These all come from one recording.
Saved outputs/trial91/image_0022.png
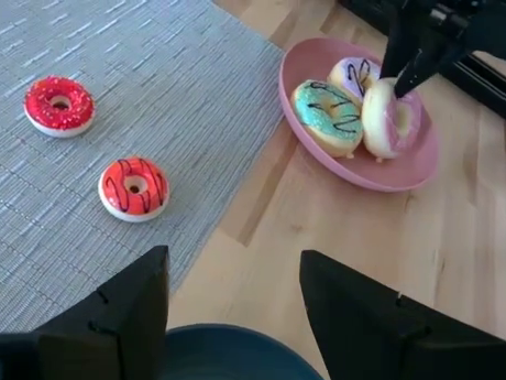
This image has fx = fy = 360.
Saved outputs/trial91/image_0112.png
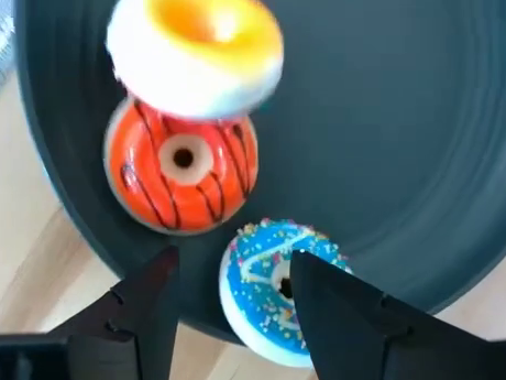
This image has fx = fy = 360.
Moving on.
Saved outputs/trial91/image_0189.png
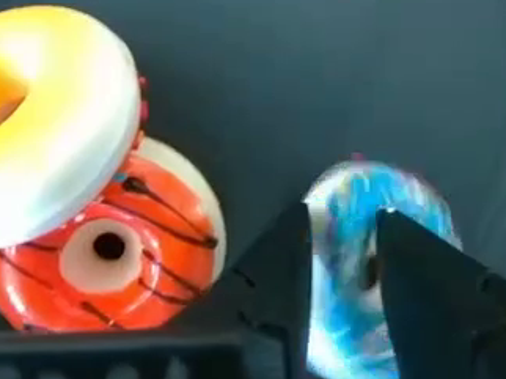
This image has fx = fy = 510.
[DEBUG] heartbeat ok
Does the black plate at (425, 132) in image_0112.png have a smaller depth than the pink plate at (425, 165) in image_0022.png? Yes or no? Yes
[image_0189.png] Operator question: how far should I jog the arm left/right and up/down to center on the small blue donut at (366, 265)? Right 0.3 centimetres, down 0.6 centimetres
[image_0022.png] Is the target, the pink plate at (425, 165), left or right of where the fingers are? Right
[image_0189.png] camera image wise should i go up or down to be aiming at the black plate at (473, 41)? Up
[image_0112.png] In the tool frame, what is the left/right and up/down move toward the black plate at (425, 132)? Right 9.8 centimetres, up 2.8 centimetres
